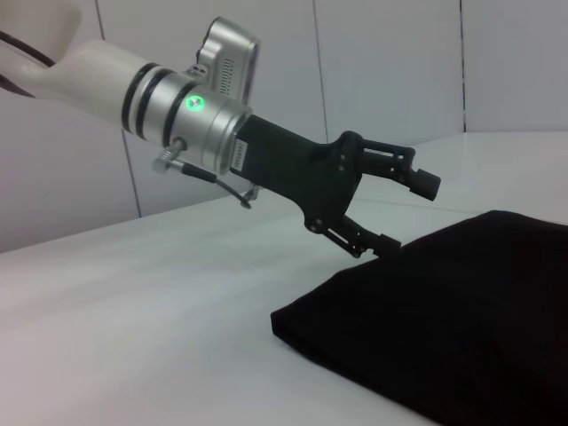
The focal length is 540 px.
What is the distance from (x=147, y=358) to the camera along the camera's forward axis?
14.91 inches

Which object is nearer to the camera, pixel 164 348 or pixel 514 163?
pixel 164 348

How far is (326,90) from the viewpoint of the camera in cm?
106.4

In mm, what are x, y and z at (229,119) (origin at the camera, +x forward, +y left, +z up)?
(414, 47, 73)

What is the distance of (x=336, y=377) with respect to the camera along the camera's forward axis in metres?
0.339

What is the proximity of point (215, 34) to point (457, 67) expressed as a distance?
94.2 cm

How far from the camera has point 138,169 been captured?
2.883 feet

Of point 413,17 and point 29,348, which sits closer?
point 29,348

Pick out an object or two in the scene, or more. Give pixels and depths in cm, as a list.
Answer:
- shirt [461,319]: 35.9 cm

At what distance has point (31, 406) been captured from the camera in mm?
333

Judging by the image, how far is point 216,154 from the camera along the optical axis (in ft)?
1.368

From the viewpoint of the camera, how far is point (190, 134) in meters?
0.415

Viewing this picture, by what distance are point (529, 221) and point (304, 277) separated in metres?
0.224

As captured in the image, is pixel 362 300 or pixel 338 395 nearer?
pixel 338 395

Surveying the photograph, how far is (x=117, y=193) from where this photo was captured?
866 mm

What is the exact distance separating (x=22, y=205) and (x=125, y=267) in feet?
0.994

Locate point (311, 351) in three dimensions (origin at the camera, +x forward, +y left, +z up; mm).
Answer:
(361, -14, -92)

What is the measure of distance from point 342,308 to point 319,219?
0.073m
